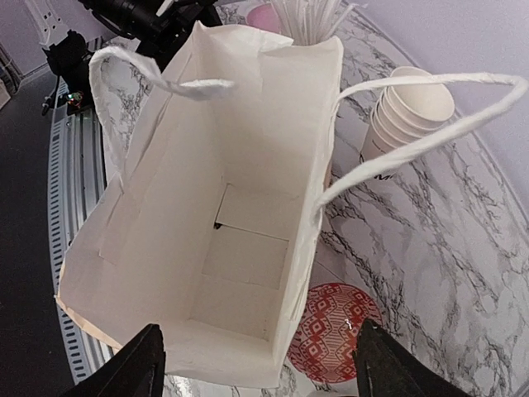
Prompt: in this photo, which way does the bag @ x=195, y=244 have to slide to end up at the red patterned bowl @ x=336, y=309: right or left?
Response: right

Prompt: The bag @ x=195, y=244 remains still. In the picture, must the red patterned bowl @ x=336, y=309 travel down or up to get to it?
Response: up

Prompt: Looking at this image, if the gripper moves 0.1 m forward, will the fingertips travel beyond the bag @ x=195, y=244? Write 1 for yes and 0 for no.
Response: 0

